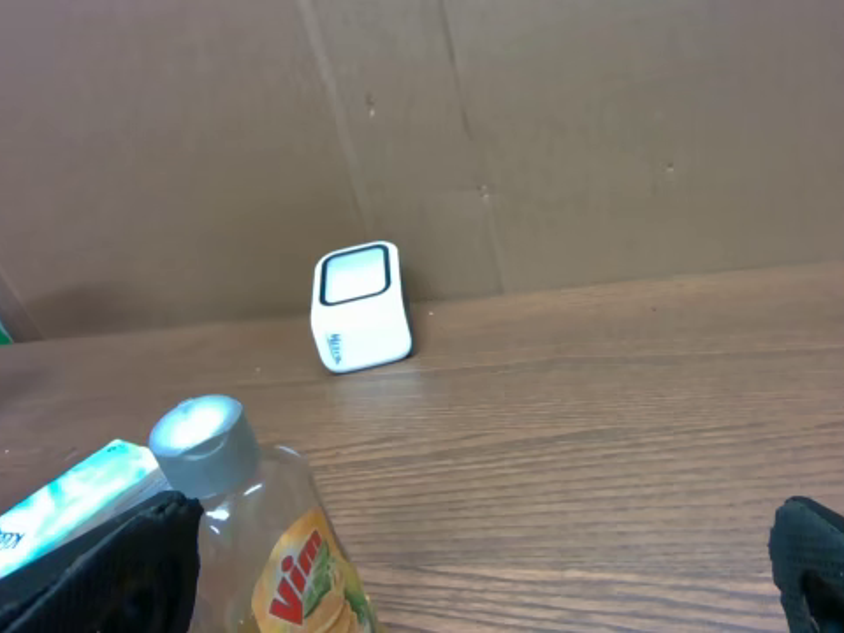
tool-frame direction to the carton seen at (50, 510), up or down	down
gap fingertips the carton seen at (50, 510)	26.3 centimeters
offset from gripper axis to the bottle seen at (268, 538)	left by 8.4 centimeters and down by 8.8 centimeters
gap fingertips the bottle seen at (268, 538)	14.6 centimeters
